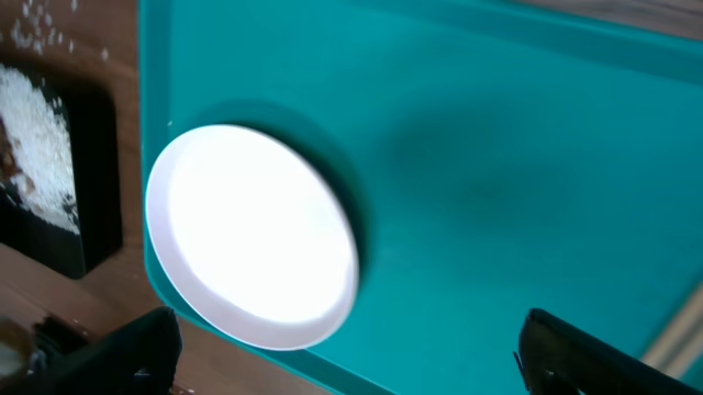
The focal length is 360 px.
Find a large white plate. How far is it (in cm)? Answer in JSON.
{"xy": [254, 235], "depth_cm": 29.6}
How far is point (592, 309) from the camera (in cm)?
22.0
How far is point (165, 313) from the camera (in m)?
0.090
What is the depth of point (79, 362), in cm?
6.4
